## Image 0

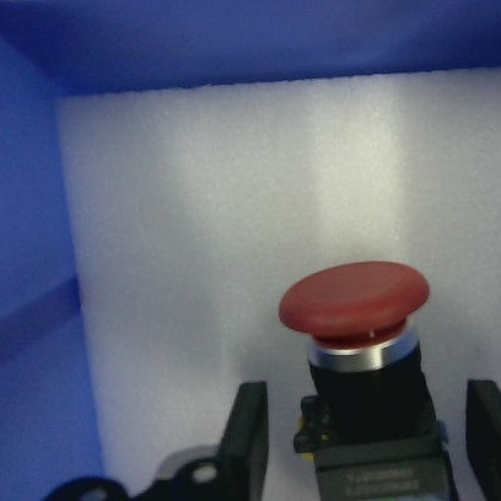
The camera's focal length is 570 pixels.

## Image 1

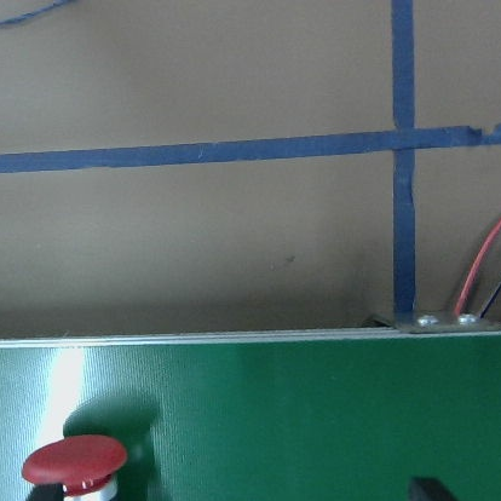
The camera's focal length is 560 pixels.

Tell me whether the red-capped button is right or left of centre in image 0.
Right
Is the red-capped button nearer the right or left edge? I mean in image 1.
Left
